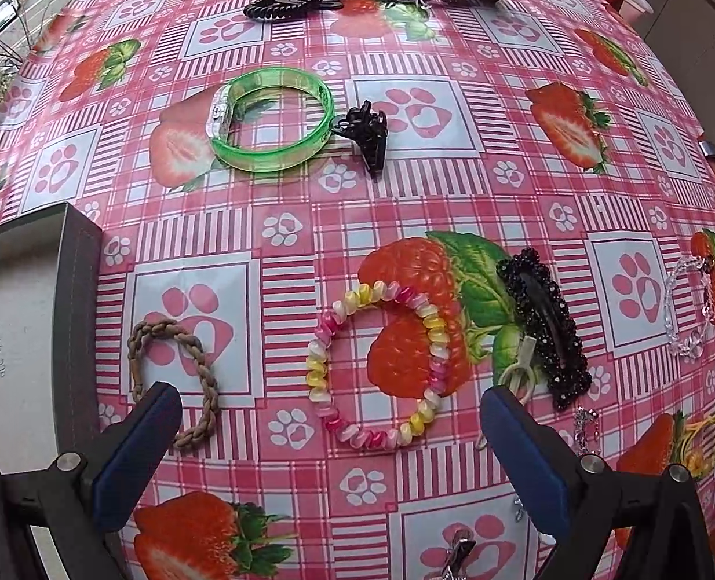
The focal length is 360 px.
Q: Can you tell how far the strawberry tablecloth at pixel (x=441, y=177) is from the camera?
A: roughly 18.5 cm
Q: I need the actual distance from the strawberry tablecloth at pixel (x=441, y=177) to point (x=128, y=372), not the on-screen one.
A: roughly 19.4 cm
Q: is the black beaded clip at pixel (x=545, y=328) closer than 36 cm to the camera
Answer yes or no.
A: yes
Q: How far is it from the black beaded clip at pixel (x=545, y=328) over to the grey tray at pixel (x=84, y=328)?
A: roughly 22.9 cm
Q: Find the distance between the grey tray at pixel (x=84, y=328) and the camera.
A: roughly 14.3 cm
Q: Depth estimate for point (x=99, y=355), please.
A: roughly 15.1 cm
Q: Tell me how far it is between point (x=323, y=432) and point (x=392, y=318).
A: roughly 6.0 cm
